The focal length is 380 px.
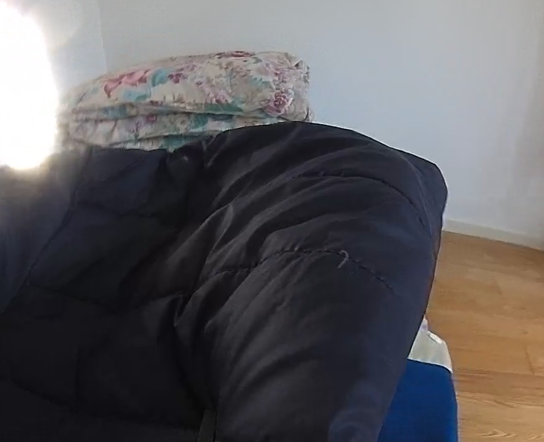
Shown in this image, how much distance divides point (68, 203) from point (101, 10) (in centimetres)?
144.1

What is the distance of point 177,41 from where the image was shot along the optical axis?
1.27 m

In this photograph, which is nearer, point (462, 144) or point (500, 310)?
point (500, 310)

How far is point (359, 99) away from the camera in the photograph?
4.268 feet

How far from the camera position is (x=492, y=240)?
1.42m

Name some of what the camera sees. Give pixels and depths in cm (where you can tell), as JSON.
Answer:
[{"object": "blue cloth", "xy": [417, 436], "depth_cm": 23.1}, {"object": "jacket", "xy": [218, 274]}]

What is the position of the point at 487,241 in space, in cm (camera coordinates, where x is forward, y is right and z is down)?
(140.4, 88.2, 3.7)

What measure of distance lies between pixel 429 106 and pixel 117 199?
1341mm

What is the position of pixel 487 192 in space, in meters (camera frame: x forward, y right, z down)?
(1.368, 0.853, -0.163)

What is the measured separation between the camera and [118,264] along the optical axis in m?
0.15

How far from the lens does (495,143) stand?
1.28 m

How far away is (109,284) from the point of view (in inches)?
5.89

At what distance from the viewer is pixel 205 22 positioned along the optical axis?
4.034ft

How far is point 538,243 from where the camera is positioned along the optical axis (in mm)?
1405

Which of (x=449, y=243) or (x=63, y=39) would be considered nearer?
(x=63, y=39)

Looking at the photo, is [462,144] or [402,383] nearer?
[402,383]

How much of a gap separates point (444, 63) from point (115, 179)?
1.35 metres

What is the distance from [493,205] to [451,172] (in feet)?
0.78
